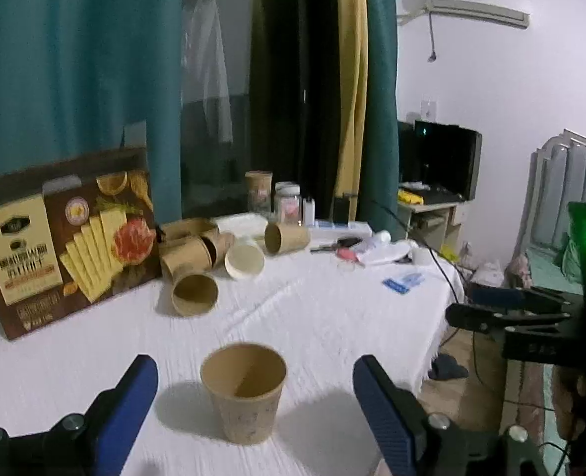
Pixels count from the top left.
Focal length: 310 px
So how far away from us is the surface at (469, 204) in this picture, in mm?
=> about 1752 mm
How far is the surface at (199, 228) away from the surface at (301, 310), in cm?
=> about 35.0 cm
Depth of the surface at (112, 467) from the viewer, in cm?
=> about 5.4 cm
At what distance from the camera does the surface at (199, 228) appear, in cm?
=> about 69.5 cm
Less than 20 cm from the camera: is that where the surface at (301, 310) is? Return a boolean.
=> false
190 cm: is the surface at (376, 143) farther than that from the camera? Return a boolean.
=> false
